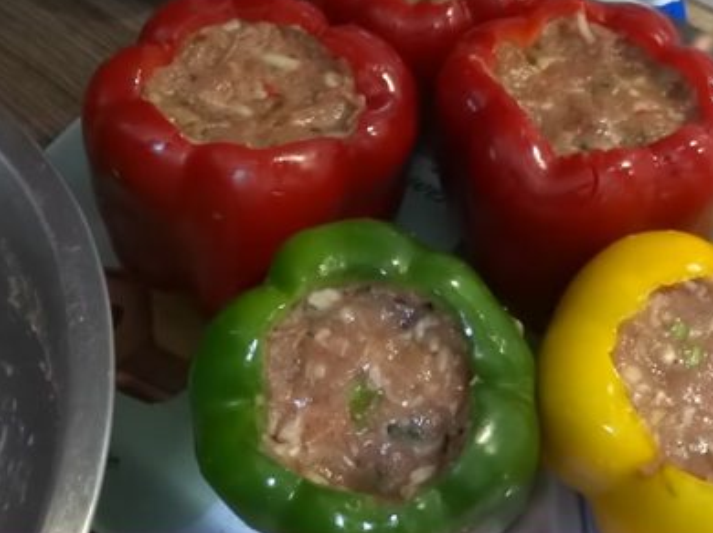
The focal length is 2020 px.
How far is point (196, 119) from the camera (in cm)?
51.8
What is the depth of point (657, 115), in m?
0.523
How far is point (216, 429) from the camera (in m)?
0.478
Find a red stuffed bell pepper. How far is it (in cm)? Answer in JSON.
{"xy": [238, 181], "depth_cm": 50.1}
